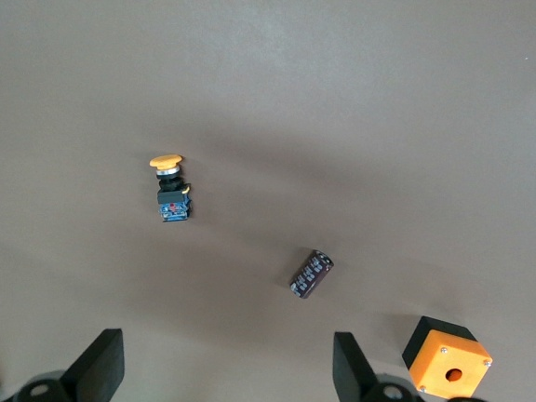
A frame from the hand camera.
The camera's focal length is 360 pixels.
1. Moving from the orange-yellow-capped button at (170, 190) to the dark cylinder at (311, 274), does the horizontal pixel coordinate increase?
Yes.
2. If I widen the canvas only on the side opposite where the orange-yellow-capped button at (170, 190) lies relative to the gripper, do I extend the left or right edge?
Right.
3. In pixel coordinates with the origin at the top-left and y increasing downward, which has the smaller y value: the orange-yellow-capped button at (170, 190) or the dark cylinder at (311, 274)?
The orange-yellow-capped button.
